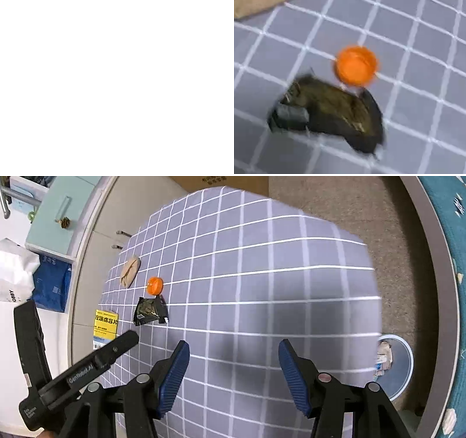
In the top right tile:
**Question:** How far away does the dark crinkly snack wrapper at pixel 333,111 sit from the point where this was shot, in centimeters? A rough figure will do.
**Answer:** 18 centimeters

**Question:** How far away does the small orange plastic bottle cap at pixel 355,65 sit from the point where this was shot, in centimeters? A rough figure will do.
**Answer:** 19 centimeters

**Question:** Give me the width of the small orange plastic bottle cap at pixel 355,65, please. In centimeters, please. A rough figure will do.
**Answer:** 3 centimeters

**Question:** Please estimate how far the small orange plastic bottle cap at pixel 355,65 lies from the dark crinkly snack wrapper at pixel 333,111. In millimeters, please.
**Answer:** 39 millimeters

